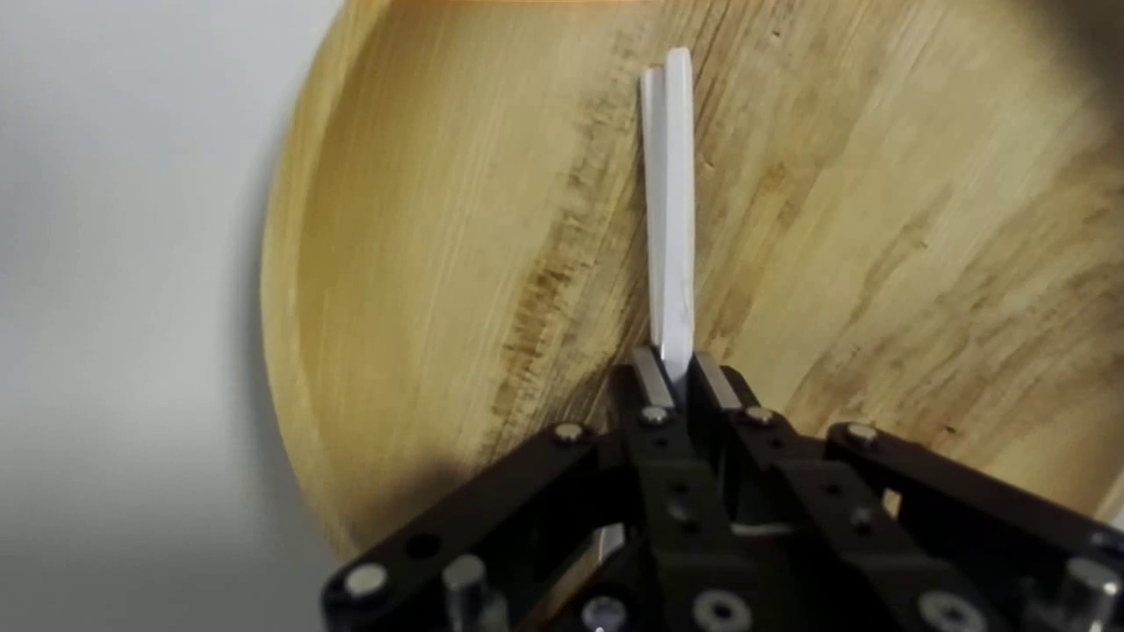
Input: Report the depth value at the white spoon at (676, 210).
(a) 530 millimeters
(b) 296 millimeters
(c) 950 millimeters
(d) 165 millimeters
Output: d
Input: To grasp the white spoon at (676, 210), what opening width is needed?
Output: 12 millimeters
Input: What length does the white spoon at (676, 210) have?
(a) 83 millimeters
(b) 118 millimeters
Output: a
